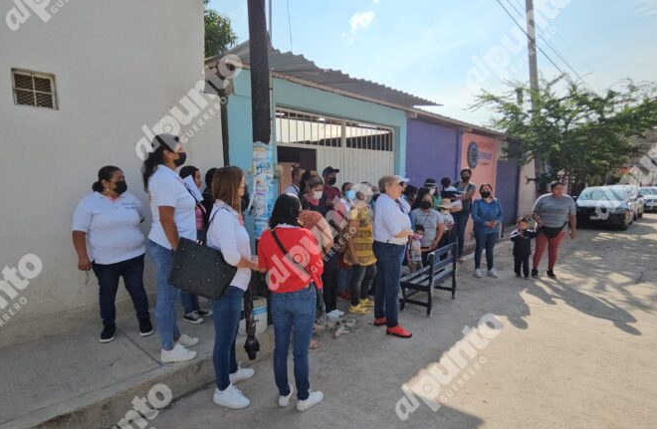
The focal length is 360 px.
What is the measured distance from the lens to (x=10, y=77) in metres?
3.38

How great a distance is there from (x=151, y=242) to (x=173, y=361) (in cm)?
106

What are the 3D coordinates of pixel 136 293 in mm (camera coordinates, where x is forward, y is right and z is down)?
(3510, -1869, 768)

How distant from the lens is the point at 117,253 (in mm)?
3345

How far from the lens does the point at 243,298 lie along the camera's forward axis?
304 centimetres

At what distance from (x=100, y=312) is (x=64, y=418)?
1579mm

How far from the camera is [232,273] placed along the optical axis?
264 cm

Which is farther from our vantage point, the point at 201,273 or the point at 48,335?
the point at 48,335

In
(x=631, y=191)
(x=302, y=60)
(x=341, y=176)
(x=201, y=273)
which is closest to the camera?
(x=201, y=273)

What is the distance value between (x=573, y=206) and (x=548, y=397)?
4.68 metres

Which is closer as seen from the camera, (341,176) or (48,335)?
(48,335)

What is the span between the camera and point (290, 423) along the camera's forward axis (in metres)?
2.67

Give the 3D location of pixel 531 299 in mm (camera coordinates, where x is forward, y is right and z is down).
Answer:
(5437, 3076, 1289)

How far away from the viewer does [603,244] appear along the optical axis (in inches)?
390

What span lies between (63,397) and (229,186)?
6.52 feet

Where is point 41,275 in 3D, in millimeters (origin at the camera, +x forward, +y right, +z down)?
(3615, -2875, 609)

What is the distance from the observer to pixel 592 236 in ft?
36.8

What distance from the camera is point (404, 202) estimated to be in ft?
13.7

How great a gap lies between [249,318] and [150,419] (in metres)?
1.04

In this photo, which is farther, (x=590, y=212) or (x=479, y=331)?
(x=590, y=212)

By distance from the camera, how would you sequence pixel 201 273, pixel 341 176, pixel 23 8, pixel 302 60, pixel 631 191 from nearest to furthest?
pixel 201 273 < pixel 23 8 < pixel 302 60 < pixel 341 176 < pixel 631 191

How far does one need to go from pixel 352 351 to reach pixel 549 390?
5.97 feet

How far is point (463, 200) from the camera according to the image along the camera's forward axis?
7674 mm
